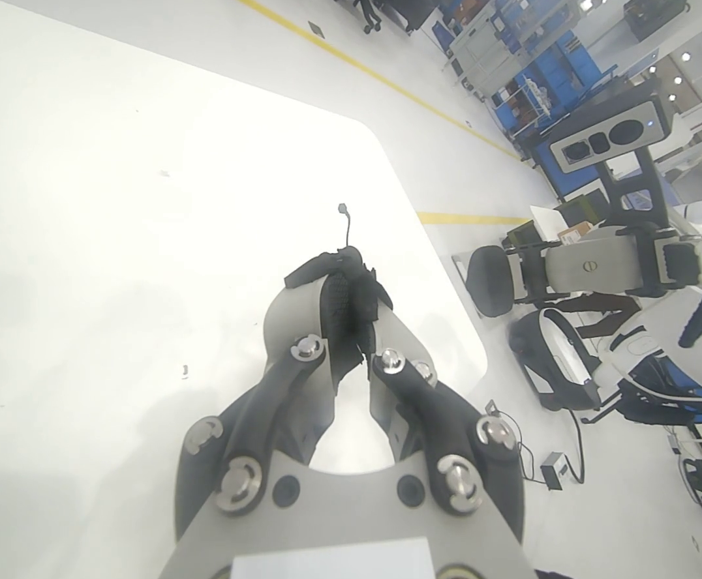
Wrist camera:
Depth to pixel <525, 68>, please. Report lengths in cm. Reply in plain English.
In this image, the depth of pixel <525, 68> is roughly 461.0cm.
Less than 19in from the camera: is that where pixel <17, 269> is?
yes
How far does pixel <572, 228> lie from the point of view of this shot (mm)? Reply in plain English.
The estimated depth of pixel <572, 228> from the camera is 1844mm.
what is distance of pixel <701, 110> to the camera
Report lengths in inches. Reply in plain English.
Pixel <701, 110> appears at a camera distance of 170.1in.
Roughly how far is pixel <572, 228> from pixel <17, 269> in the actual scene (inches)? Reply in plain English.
A string stretched from pixel <572, 228> to pixel <17, 269> would measure 93.1in.
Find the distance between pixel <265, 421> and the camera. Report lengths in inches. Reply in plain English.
Along the camera's viewing axis, pixel <265, 421> is 2.8in out.
